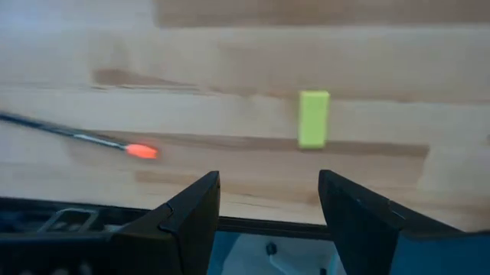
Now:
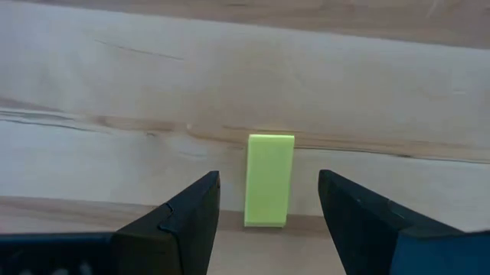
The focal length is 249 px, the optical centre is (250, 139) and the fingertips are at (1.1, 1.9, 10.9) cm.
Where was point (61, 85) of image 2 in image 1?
[193, 70]
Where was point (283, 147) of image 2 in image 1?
[322, 100]
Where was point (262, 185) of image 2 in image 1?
[309, 122]
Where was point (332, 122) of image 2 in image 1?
[355, 82]
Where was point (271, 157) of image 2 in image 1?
[314, 106]
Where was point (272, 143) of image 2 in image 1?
[315, 98]
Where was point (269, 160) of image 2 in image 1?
[312, 108]
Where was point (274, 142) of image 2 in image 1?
[316, 97]
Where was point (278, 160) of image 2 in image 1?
[318, 108]
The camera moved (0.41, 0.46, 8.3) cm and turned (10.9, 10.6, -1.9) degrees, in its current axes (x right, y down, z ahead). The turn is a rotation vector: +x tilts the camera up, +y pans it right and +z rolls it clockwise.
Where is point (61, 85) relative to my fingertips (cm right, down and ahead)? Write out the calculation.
In image 1: (193, 70)
Lens distortion: small
Without the rotation = (193, 70) rotated by (-10.9, -10.6, 1.9) degrees = (146, 114)
Parallax in x = 146 − 61 = 85 px
Pixels from centre = 146 − 250 = -104 px
Depth = (focal length × move right − pixels from centre × move ahead) ÷ parallax = (249 × 0.41 − (-104) × 8.3) ÷ 85 = (102.09 − (-863.2)) ÷ 85 = 965.29 ÷ 85 = 11.4 cm
Right of the camera = (x − centre x) × depth ÷ focal length = (61 − 250) × 11.4 ÷ 249 = -8.7 cm
Down from the camera = (y − centre y) × depth ÷ focal length = (85 − 139) × 11.4 ÷ 249 = -2.5 cm
Offset = (right, down, depth) − fingertips = (-8.7, -2.5, 11.4) − (1.1, 1.9, 10.9) = (-9.8, -4.4, 0.5) cm
Is that point where the fingertips would close? no
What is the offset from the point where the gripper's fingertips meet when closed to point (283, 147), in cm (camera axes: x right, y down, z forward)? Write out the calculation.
In image 1: (322, 100)
Lens distortion: small
Without the rotation = (322, 100) rotated by (-10.9, -10.6, 1.9) degrees = (274, 150)
Parallax in x = 274 − 283 = -9 px, too small to triangulate
Depth by eye ≈ 11.4 cm
Right of the camera = (x − centre x) × depth ÷ focal length = (283 − 250) × 11.4 ÷ 249 = 1.5 cm
Down from the camera = (y − centre y) × depth ÷ focal length = (147 − 139) × 11.4 ÷ 249 = 0.4 cm
Offset = (right, down, depth) − fingertips = (1.5, 0.4, 11.4) − (1.1, 1.9, 10.9) = (0.4, -1.5, 0.5) cm
Is that point where the fingertips would close? maybe
